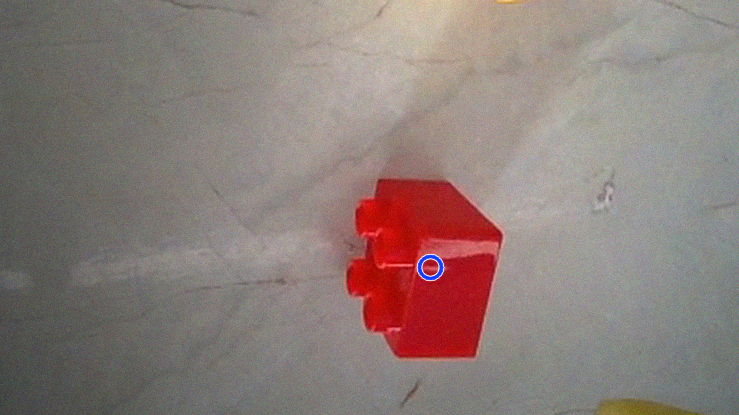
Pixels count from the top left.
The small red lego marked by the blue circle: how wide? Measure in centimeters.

3.3 centimetres.

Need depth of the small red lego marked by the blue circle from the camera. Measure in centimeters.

15.5 centimetres.

